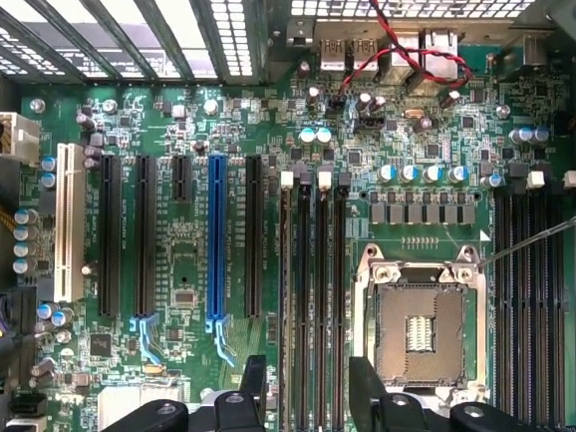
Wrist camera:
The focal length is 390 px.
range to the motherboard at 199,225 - 9 inches
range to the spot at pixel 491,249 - 9 inches
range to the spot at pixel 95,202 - 9 inches
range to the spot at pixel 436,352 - 9 inches
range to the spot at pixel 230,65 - 8 inches
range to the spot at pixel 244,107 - 9 inches
